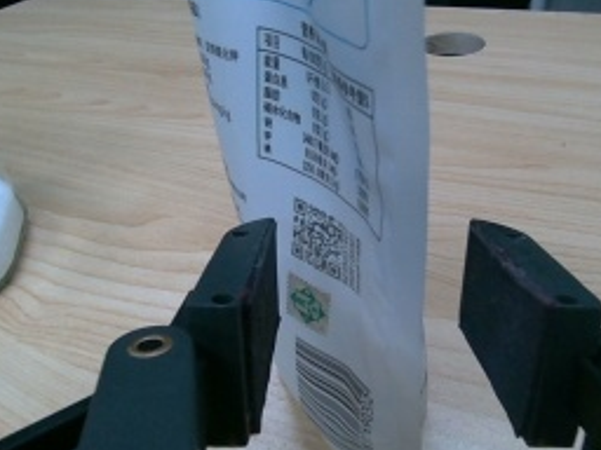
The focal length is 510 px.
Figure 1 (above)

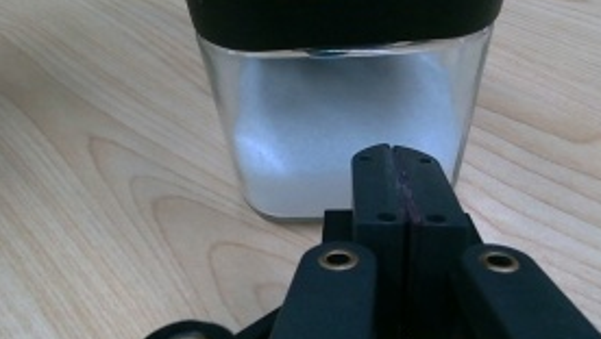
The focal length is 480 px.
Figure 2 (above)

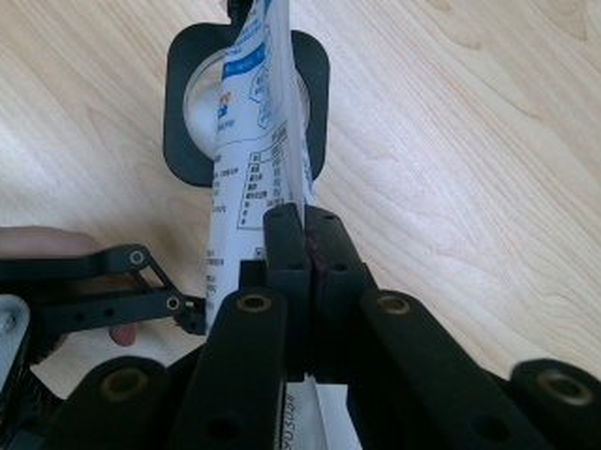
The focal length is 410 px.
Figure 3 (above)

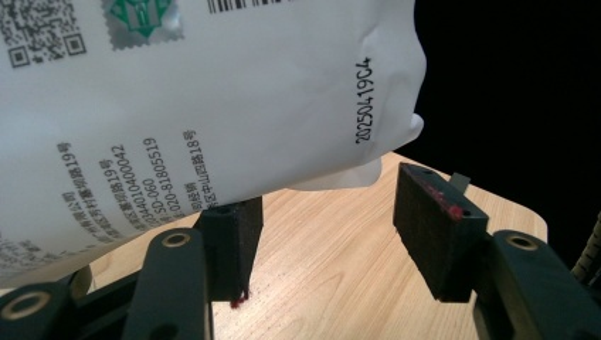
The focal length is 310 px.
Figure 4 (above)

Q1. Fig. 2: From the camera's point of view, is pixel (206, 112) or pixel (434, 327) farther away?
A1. pixel (206, 112)

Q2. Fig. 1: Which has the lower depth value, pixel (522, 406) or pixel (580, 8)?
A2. pixel (522, 406)

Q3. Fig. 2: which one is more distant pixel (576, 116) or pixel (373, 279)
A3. pixel (576, 116)

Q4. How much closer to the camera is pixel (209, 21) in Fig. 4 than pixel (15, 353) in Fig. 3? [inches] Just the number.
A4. 1.2

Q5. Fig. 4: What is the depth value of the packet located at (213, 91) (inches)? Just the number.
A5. 2.4

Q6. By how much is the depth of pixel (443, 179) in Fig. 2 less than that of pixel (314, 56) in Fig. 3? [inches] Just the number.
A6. 3.8

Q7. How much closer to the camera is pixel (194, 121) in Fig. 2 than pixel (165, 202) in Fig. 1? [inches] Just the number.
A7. 2.8

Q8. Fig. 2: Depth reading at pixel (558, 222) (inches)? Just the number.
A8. 5.7

